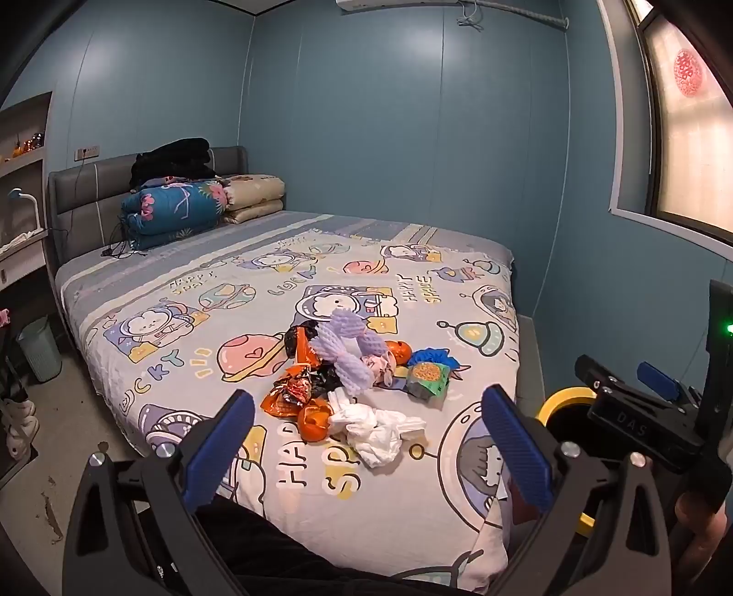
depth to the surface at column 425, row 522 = 10.1 inches.
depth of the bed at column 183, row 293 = 29.6 inches.
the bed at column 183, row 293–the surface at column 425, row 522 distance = 34.3 inches.
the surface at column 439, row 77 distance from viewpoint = 52.8 inches.
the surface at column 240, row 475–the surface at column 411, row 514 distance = 8.6 inches.
